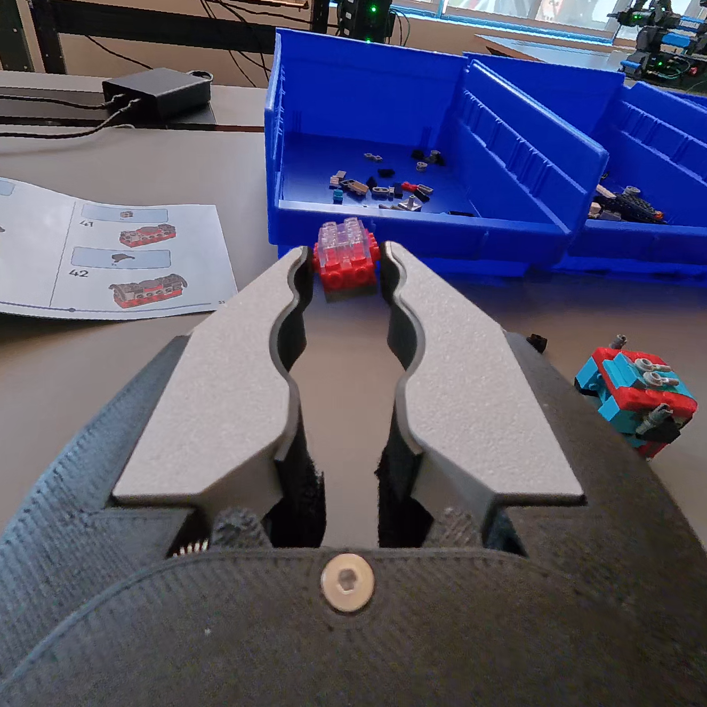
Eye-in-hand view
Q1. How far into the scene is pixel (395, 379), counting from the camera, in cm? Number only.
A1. 24.0

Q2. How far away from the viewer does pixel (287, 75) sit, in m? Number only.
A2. 0.421

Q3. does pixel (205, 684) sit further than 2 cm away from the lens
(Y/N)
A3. Y

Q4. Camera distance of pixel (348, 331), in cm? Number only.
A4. 26.0

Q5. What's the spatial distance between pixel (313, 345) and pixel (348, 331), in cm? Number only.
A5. 2.5

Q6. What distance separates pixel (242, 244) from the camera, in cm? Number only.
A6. 30.3

